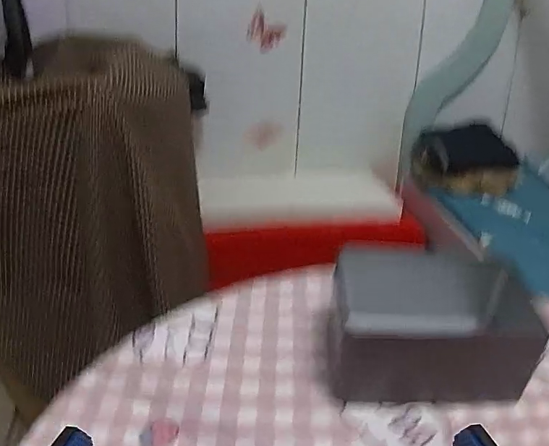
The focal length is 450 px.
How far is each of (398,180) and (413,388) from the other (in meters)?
1.448

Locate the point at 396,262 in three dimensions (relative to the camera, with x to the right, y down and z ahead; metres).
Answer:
(0.093, 0.028, 0.333)

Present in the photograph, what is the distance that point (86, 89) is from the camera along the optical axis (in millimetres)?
661

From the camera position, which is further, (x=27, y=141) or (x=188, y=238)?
(x=188, y=238)

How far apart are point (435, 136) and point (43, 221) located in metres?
1.177

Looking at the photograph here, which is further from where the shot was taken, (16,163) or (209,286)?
(209,286)

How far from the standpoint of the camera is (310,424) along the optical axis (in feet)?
0.878

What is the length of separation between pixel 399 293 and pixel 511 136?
1.565 metres

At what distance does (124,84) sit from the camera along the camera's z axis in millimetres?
739

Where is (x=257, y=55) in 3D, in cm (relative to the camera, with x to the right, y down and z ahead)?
(-5.6, -55.1, 139.4)

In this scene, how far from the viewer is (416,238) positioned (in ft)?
4.413

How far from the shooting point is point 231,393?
11.53 inches

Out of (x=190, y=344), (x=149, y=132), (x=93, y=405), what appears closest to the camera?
(x=93, y=405)

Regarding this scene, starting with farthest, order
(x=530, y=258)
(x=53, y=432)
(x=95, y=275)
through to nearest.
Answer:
(x=530, y=258)
(x=95, y=275)
(x=53, y=432)

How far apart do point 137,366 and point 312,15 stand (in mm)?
1324

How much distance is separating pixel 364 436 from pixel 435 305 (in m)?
0.138

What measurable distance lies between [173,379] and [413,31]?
1.456 meters

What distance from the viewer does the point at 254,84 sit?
1.437 metres

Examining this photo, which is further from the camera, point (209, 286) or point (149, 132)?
point (209, 286)

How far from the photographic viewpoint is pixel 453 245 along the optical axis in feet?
4.080

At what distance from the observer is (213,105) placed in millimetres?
1449

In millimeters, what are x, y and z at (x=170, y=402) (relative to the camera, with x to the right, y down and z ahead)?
(-72, 121, 284)

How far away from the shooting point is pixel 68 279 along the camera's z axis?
0.755m
